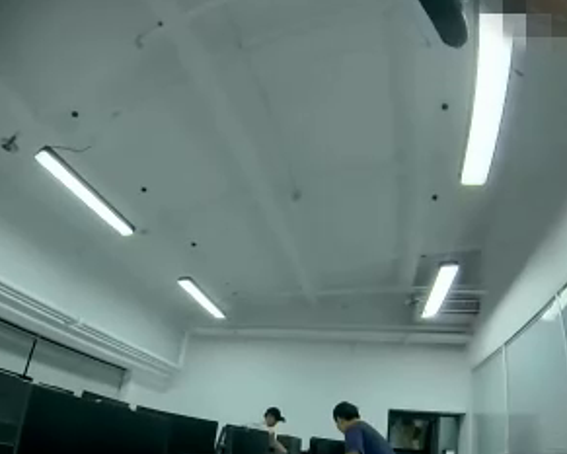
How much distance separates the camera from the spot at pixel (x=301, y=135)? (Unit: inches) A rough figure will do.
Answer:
108 inches
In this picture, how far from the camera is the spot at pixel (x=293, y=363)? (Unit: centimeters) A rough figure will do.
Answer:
446 centimeters
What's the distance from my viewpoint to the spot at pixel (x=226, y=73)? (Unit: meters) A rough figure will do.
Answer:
2.30 meters
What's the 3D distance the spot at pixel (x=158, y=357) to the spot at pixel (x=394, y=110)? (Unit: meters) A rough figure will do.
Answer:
4.51 meters
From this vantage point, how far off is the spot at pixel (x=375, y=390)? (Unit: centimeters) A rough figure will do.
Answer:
393 centimeters
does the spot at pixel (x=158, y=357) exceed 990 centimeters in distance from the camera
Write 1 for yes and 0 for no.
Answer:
0
